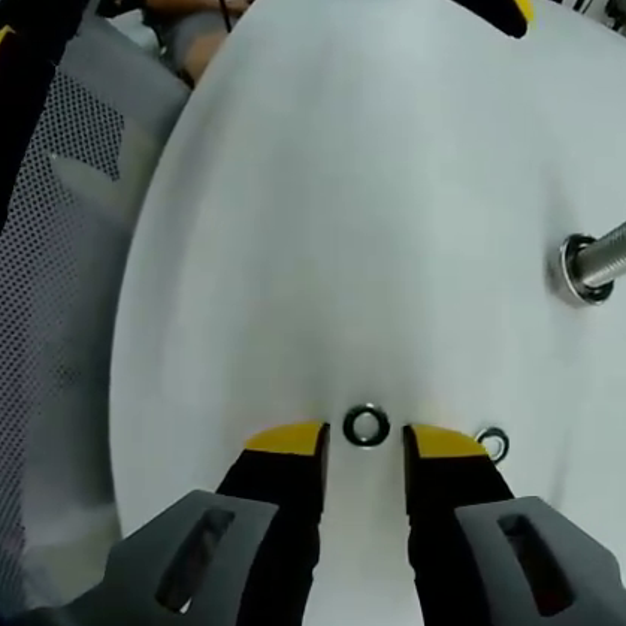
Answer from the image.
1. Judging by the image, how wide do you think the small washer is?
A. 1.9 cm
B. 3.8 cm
A.
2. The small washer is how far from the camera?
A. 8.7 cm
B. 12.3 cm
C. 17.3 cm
B.
